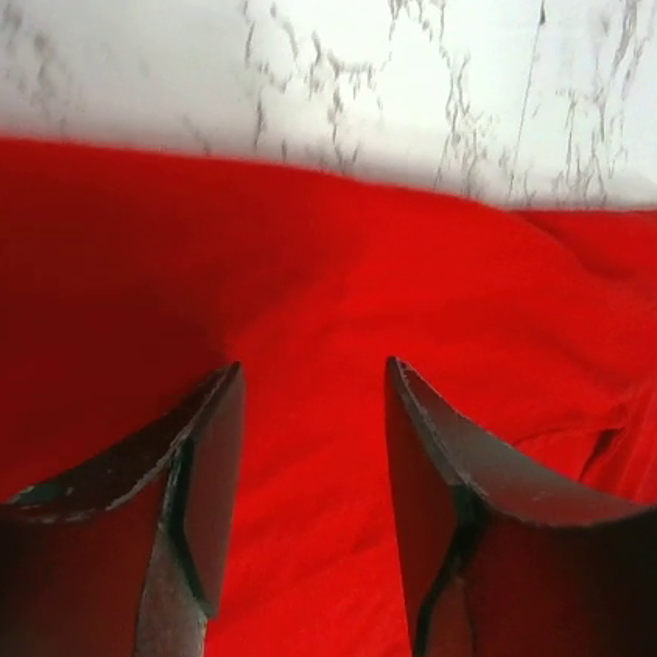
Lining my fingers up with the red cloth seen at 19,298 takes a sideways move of 5.3 cm to the left.
